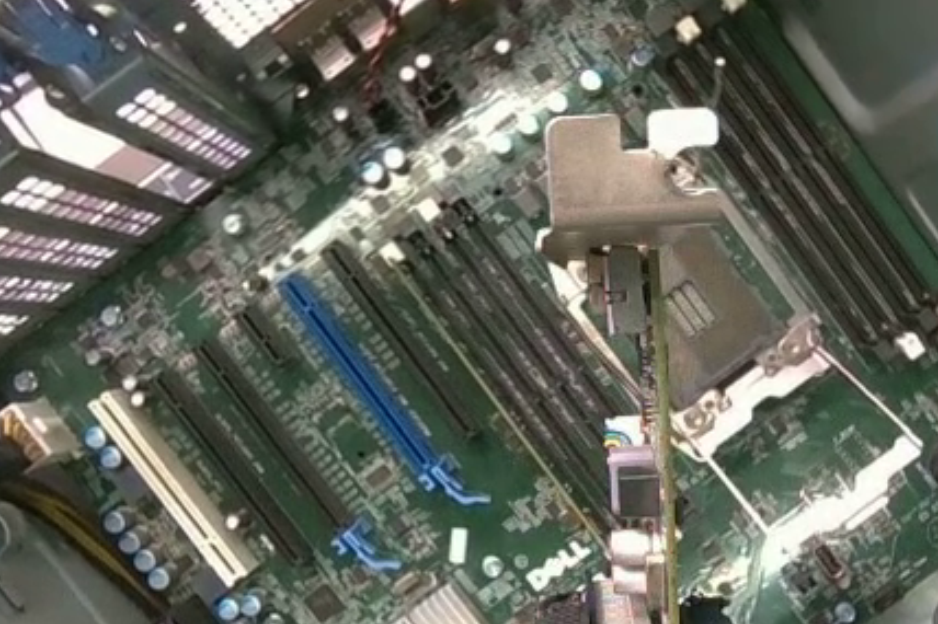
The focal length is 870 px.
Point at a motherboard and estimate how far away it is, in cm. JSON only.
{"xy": [345, 399], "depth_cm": 33.2}
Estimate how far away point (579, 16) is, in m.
0.328
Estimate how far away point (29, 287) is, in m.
0.294
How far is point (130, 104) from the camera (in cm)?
23.5
